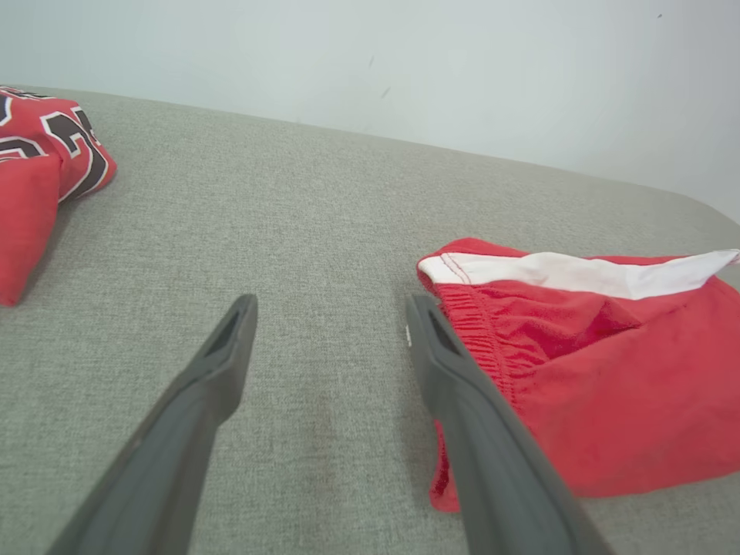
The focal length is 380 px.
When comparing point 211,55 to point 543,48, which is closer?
point 211,55

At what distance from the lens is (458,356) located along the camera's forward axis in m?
0.085

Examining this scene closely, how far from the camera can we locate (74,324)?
0.148m

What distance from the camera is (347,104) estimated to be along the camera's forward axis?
1.772ft

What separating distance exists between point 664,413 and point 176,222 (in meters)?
0.279

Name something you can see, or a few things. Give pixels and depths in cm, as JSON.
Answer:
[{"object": "red shorts", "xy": [607, 385], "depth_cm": 20.5}]

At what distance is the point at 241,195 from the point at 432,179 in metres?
0.169

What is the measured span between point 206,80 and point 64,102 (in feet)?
1.038

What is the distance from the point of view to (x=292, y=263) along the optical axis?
0.680 ft

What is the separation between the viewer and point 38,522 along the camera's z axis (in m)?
0.108

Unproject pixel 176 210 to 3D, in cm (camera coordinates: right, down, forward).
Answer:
(-11.5, -4.0, 21.1)

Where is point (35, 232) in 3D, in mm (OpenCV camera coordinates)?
(-148, -20, 148)

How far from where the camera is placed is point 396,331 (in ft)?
0.653

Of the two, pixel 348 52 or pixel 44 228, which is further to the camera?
pixel 348 52

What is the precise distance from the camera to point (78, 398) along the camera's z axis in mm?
132

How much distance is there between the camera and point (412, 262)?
0.239 metres

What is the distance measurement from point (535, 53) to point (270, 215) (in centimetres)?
52.9
